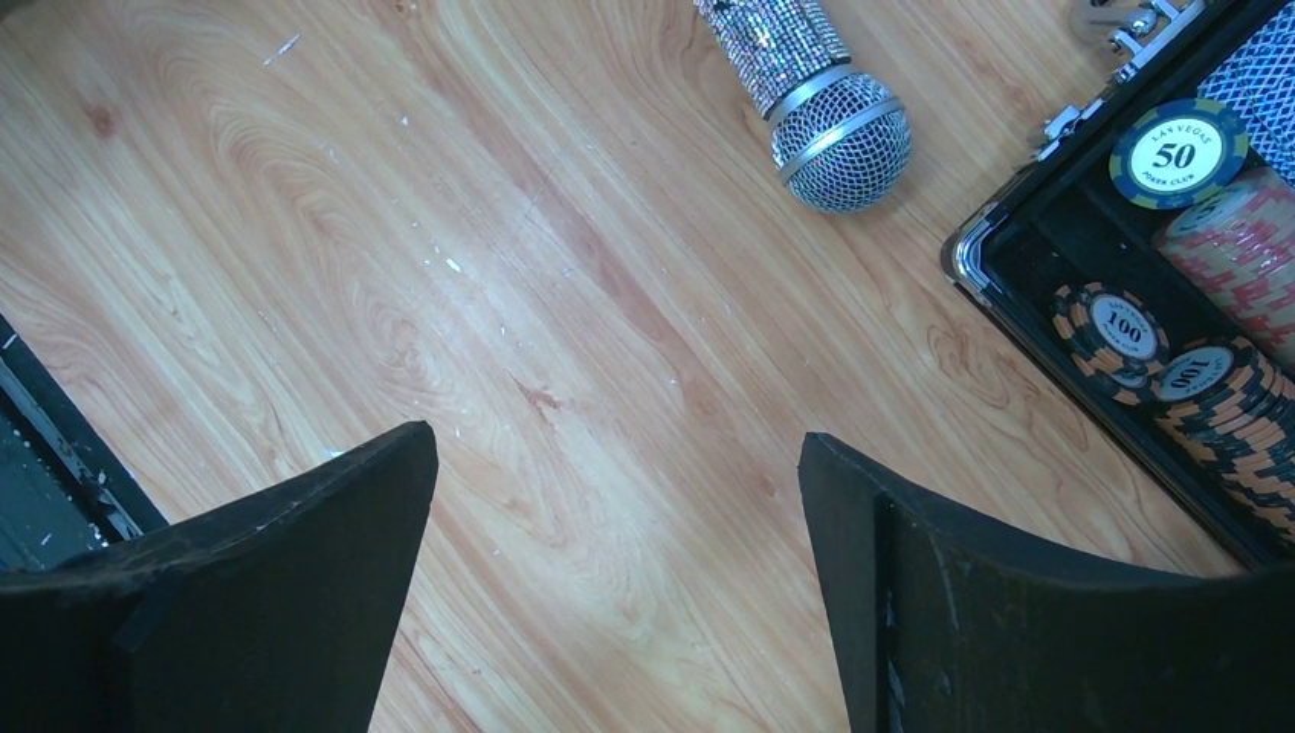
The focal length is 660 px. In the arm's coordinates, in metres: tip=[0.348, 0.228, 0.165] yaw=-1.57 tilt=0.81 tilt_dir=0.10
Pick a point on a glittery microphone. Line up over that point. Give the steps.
Glittery microphone: at (843, 141)
Where the gripper would land: (668, 380)
Offset right in the picture ≈ 0.066 m
Offset up in the picture ≈ 0.089 m
Picture right, in the arm's axes = (cos(yaw), sin(yaw)) = (cos(-1.57), sin(-1.57)) = (0.001, -1.000)
Picture up, in the arm's axes = (-sin(yaw), cos(yaw)) = (1.000, 0.001)
Move = offset right × picture right + offset up × picture up = 0.066 × (0.001, -1.000) + 0.089 × (1.000, 0.001) = (0.089, -0.066) m
Target = tip + move = (0.348, 0.228) + (0.089, -0.066) = (0.437, 0.162) m
Distance to move = √(0.089² + (-0.066)²) = 0.111 m
Lined up before the move (within 0.02 m)? 0.111 ≥ 0.02, so no
